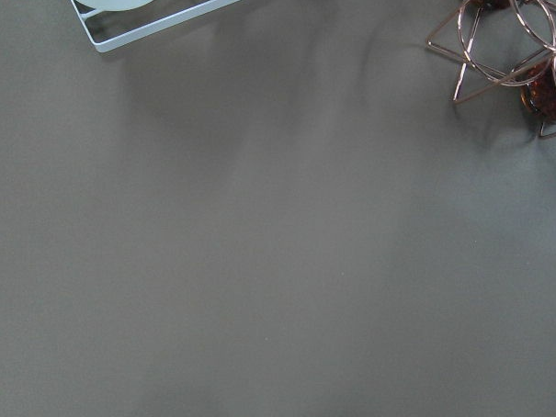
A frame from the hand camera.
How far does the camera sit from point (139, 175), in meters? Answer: Roughly 0.339 meters from the viewpoint.
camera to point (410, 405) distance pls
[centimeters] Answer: Depth: 36.2 centimeters.
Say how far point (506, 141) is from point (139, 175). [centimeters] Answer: Somewhere around 32.6 centimeters.
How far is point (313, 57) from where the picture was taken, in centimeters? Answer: Point (313, 57) sits about 36.7 centimeters away.
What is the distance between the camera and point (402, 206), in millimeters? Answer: Its depth is about 372 millimeters.
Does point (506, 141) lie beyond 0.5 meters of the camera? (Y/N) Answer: N.
